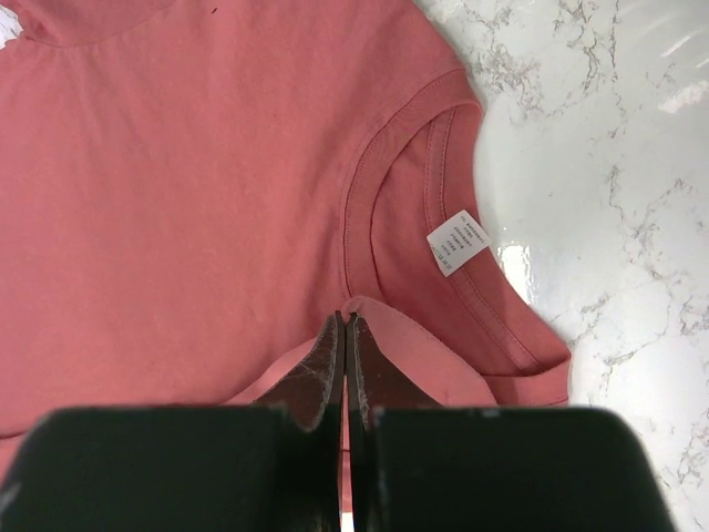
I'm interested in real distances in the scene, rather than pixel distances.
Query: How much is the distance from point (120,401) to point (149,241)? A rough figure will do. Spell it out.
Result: One hundred thirty millimetres.
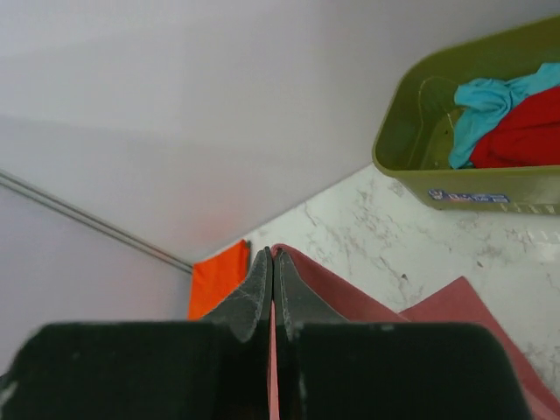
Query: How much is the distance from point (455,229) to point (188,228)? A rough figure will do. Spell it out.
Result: Seven hundred forty-two millimetres.
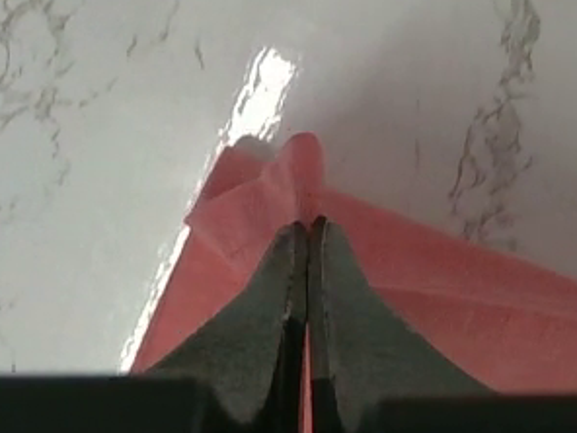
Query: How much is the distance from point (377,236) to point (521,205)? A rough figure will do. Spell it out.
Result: Forty-five millimetres.
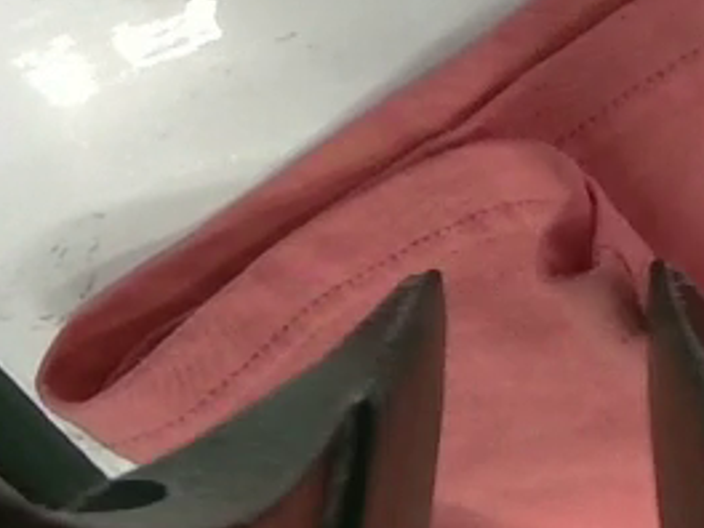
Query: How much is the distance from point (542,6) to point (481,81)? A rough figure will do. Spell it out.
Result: Fifteen millimetres.
